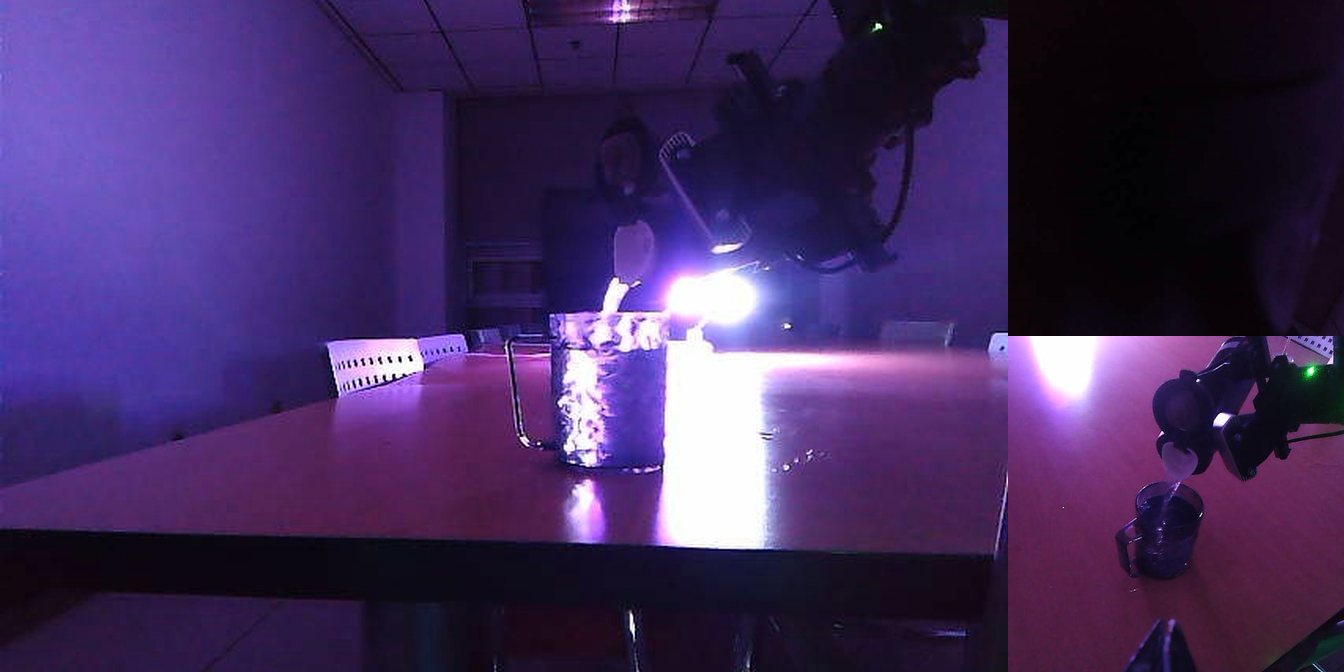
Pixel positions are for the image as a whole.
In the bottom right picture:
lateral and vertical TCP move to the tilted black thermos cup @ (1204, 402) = right: 1.4 cm / up: 2.0 cm
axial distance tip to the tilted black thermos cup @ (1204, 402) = 23.5 cm
